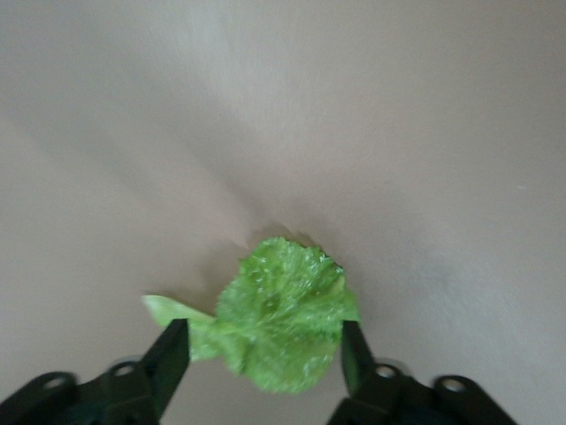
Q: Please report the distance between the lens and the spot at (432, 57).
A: Roughly 23.6 cm.
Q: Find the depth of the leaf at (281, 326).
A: The depth is 27.0 cm.
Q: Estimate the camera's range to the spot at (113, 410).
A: Somewhere near 8.6 cm.
